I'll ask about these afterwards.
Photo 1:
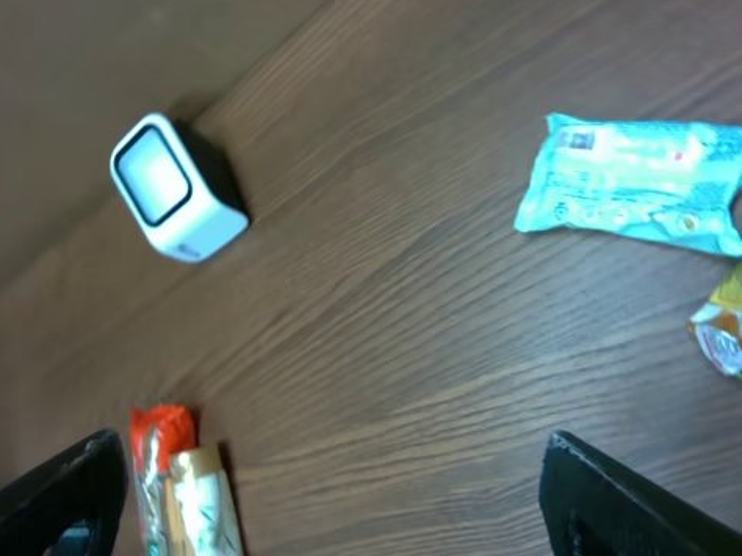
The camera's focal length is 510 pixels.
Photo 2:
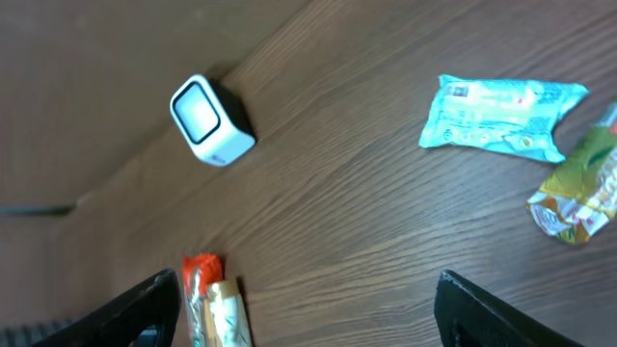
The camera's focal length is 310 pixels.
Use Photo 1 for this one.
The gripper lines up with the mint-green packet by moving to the right.
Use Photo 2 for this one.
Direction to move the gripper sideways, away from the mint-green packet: left.
